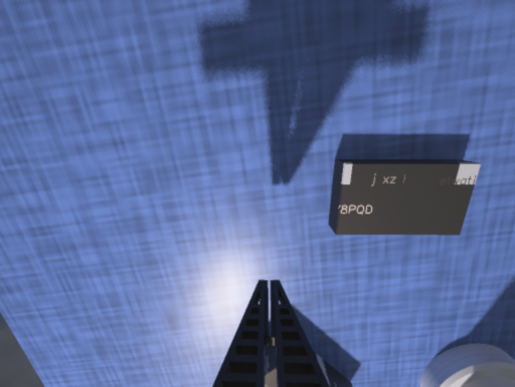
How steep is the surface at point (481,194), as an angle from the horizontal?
~0 deg.

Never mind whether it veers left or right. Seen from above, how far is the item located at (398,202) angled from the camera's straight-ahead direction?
~88 deg.

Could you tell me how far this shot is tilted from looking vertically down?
~17 deg.

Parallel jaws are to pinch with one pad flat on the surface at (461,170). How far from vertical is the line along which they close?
~0 deg.

